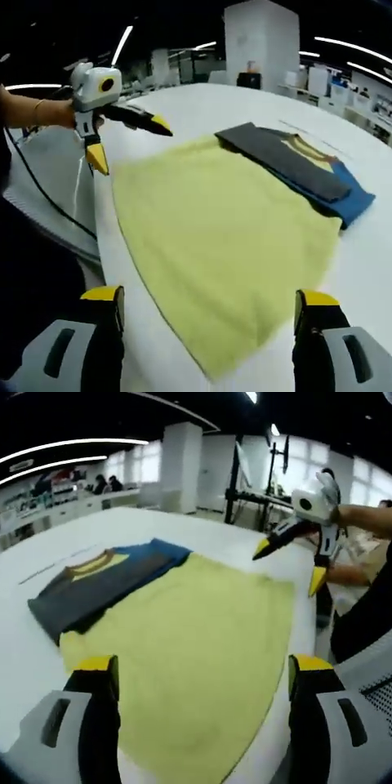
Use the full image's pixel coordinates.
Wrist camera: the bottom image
The shirt @ column 105, row 579 is at a depth of 0.29m.
The scene depth at the spot at column 113, row 476 is 3.63m.
The Euclidean distance from the spot at column 146, row 719 to the shirt @ column 105, row 579 measures 0.25m.
The camera is separated from the yellow cloth @ column 204, row 637 by 0.21m.
The 3D distance between the yellow cloth @ column 204, row 637 and the spot at column 171, row 487 comes to 4.43m.
